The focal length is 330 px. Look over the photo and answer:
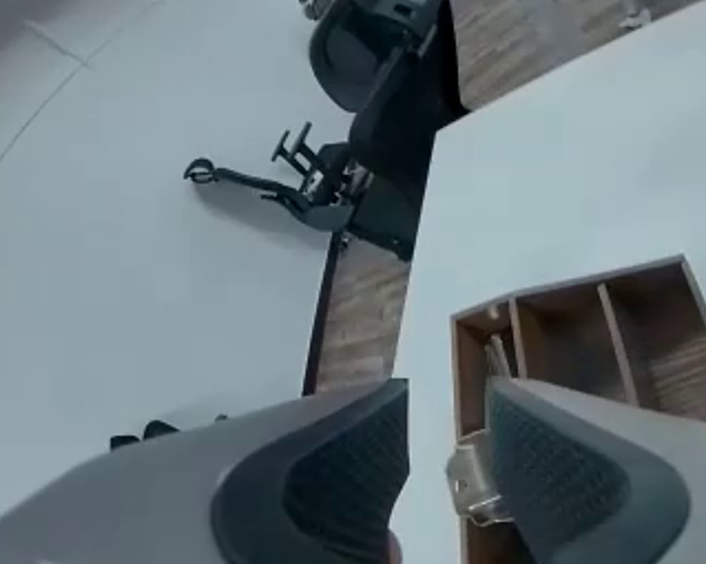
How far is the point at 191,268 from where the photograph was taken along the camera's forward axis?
20.941 feet

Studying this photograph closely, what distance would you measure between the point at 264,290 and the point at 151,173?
319.5cm

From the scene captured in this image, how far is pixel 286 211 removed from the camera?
7.832 meters

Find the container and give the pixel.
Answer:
(618,330)

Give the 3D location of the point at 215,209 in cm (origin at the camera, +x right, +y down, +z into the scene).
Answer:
(-285.4, -142.1, 689.1)

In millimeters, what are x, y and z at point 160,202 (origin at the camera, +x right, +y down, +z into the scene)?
(-3741, -1397, 6265)

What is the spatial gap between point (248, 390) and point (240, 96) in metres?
6.671

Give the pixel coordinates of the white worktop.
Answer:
(702, 142)

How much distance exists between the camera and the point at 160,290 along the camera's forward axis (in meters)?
5.976

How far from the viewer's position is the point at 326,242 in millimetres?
8264

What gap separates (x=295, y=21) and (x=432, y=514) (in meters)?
12.603

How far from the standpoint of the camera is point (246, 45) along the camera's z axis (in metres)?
8.059

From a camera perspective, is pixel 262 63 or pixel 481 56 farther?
pixel 262 63

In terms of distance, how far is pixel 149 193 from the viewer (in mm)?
6157

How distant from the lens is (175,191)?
6.474 meters

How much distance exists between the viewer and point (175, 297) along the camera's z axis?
20.036 ft

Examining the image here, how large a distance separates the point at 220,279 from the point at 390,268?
328.7cm
